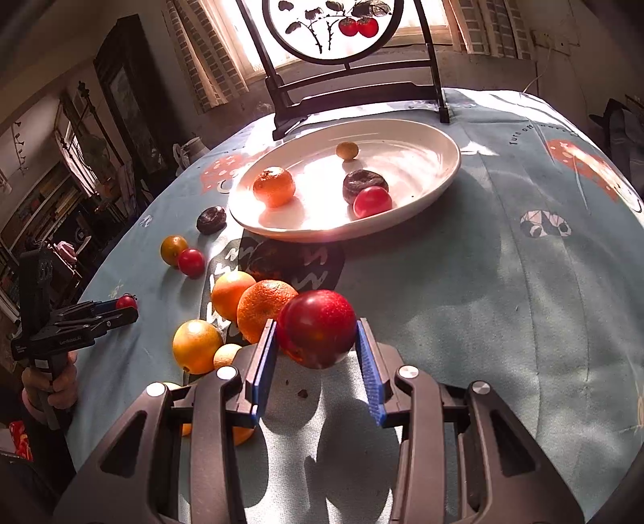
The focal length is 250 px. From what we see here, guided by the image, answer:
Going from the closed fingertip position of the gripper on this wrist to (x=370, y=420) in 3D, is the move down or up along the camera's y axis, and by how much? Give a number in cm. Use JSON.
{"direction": "down", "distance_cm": 4.7}

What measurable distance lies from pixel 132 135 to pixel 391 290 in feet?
6.686

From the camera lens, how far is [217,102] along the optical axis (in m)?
0.941

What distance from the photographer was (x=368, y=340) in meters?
0.099

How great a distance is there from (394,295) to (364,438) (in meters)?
0.092

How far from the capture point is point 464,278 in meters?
0.147

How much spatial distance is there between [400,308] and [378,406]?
91 mm

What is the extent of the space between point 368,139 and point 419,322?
27.4 centimetres

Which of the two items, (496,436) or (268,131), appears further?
(268,131)

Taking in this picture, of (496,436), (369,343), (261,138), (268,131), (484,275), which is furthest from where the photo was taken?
(268,131)

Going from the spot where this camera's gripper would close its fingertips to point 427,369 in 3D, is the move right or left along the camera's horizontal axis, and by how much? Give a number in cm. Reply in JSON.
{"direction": "right", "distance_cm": 5.8}

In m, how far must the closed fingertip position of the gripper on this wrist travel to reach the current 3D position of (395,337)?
0.045

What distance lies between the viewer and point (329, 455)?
0.104 metres

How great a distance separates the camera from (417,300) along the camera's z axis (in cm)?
14.9

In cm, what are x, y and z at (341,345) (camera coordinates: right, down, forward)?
(1.0, 3.6, 10.4)

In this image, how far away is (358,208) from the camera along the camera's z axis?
18.8cm

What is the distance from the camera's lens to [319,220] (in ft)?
0.740

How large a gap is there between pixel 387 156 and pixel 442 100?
8.20 inches

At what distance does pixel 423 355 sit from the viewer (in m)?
0.123

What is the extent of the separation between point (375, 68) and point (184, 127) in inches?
59.27

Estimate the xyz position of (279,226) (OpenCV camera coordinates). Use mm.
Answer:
(-38, -36, 235)

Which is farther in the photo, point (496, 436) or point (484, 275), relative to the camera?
point (484, 275)

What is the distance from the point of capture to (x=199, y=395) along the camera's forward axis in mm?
63

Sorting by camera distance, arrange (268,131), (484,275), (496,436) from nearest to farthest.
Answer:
(496,436) < (484,275) < (268,131)

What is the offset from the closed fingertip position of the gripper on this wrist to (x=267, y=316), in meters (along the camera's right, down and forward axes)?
(-0.031, -0.006, 0.009)

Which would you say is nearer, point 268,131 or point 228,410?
point 228,410

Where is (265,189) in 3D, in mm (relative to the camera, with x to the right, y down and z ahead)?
(-54, -75, 240)
